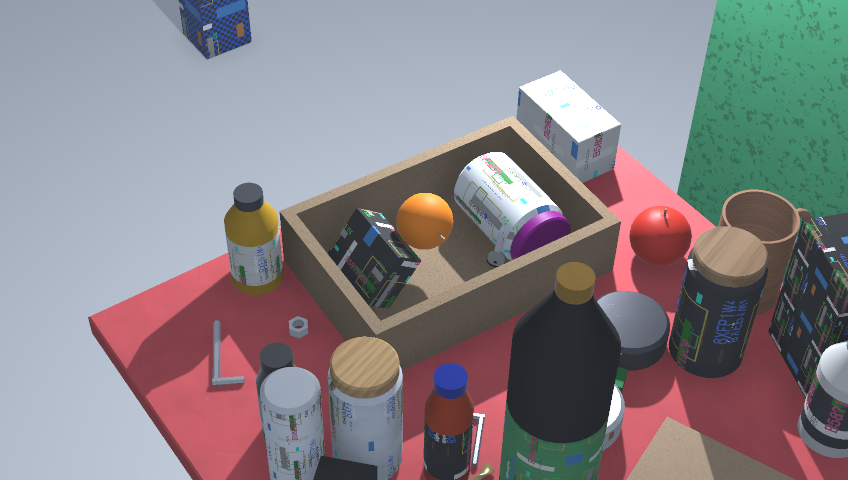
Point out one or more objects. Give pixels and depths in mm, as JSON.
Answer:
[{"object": "can", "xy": [637, 327], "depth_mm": 1338}, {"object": "box", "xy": [569, 125], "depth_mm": 1502}]

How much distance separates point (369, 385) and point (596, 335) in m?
0.218

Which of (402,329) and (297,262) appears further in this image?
(297,262)

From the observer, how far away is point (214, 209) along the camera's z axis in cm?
279.1

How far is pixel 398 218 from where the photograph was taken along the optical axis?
1379mm

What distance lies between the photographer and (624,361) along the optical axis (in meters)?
1.328

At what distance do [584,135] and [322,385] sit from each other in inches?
16.60

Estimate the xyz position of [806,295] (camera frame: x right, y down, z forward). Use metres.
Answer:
(0.372, 0.054, 1.281)

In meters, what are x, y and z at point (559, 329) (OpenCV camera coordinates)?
(0.105, 0.069, 1.023)

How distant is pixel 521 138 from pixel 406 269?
0.225m

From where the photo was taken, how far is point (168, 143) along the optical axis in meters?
2.936

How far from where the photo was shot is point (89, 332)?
2.549m

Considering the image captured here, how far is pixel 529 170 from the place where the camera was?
149.3cm

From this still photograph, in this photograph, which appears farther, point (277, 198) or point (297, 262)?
point (277, 198)

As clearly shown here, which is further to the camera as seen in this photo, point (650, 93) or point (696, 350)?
point (650, 93)

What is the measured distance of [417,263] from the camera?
4.494 ft

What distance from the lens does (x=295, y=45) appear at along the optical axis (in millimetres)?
3191

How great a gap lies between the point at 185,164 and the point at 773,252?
1797 mm
